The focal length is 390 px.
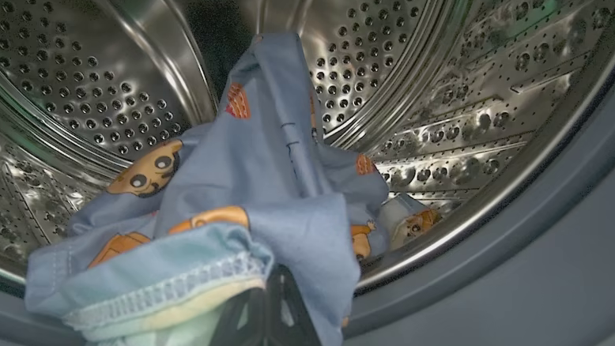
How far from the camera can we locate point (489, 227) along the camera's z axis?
0.621ft

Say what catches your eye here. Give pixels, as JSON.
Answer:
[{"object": "perforated steel drum", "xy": [70, 90]}, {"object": "light-blue cartoon-print garment", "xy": [245, 193]}]

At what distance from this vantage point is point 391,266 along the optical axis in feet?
0.654

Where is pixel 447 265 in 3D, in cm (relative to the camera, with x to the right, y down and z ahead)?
(6.7, 4.5, 19.0)

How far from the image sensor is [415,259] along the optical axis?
199 mm

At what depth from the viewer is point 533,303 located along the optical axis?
154 millimetres

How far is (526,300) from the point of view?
157mm

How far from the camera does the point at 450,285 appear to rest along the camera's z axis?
7.28 inches

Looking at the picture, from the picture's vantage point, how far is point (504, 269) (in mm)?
173

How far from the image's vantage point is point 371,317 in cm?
18.5
